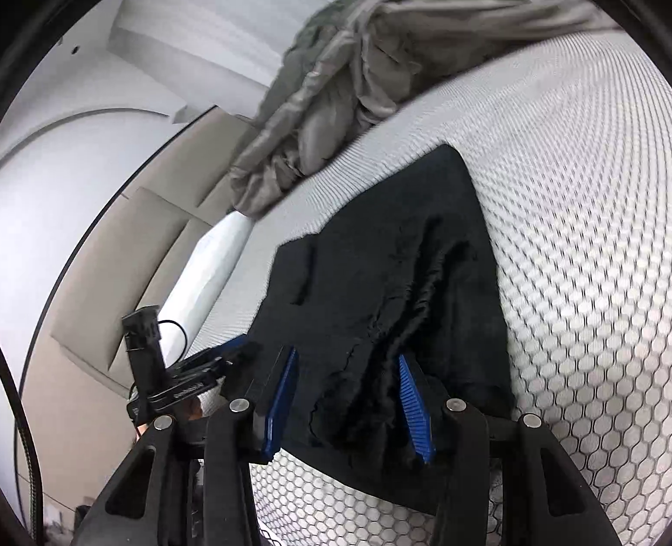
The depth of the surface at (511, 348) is 12.7 centimeters.
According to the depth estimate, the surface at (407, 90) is 47.6 centimeters from the camera.
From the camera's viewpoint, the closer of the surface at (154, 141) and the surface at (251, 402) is the surface at (251, 402).
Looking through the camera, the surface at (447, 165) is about 24.4 centimeters away.
